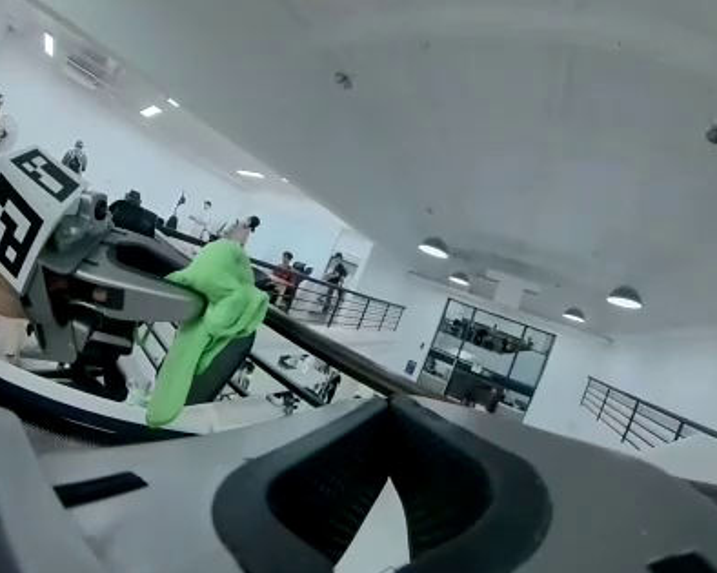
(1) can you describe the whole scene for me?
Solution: it's a tilted view of a big white indoor space with dark railings, ceiling lights and a large window. a dark-tipped gripper fills the bottom, and on the left another gripper-like device with black and white markers has a bright green cloth at its tip. several people are in the background near the railing.
(2) Where along the depth axis is the cloth located at (215, 302), counting from the camera? A rough figure will do.
Solution: Around 0.22 m.
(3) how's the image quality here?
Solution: a bit blurry, with washed-out colours
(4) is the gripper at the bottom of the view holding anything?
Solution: no, it looks empty
